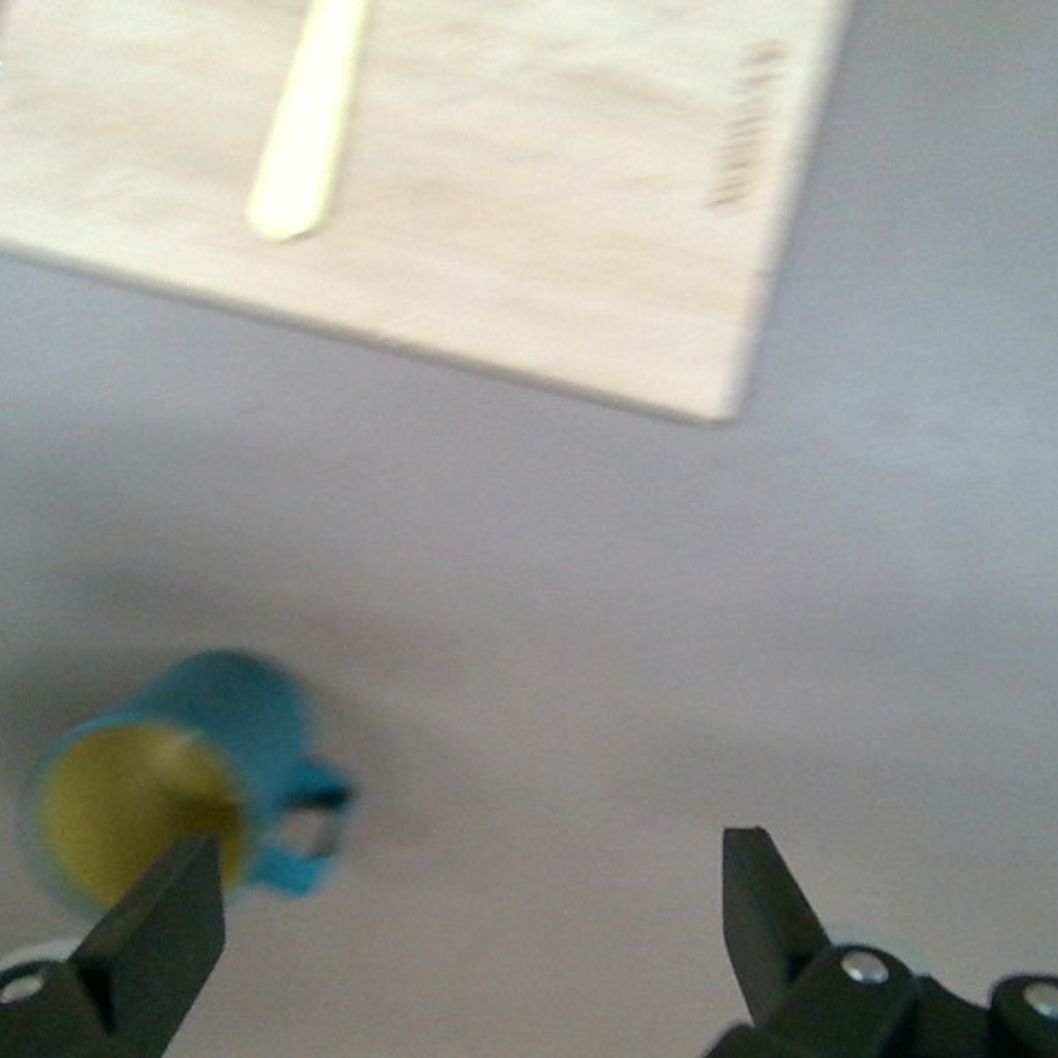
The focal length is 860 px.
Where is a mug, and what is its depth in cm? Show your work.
Location: (89, 816)
Opposite edges: (30, 790), (331, 767)
Apparent size = sqrt((331 - 30)^2 + (790 - 767)^2) = 302 px
Actual size: about 12.5 cm
Depth = focal length * actual size / apparent size = 860 * 12.5 / 302 = 35.6 cm
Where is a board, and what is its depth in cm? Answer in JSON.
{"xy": [567, 186], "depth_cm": 35.3}
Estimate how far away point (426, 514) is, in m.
0.382
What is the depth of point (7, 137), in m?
0.351
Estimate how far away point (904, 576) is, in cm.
39.3
